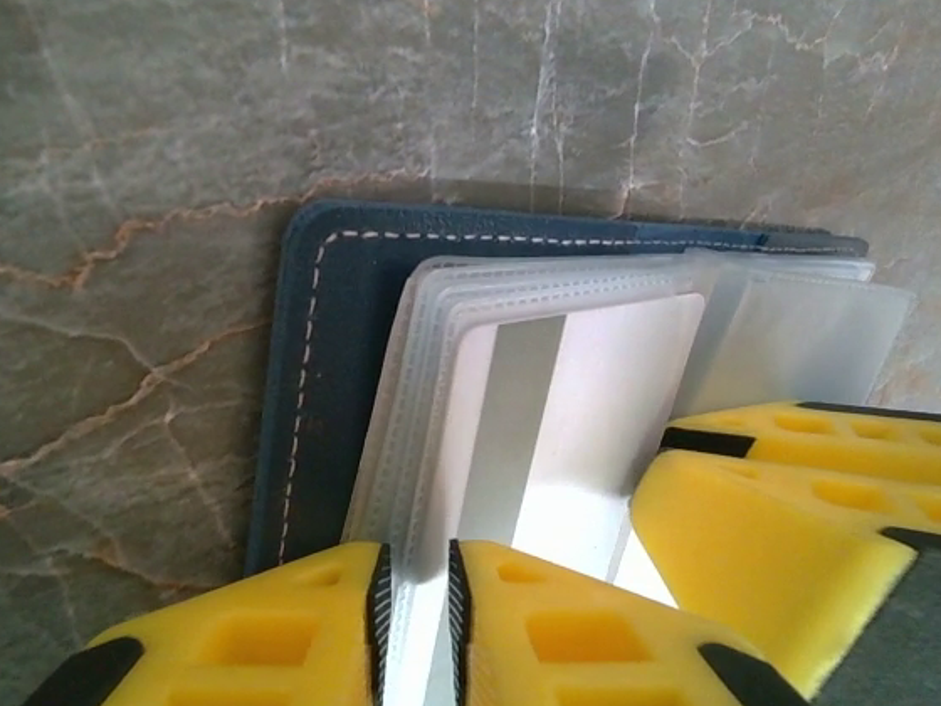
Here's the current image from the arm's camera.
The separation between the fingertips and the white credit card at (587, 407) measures 1.5 inches.
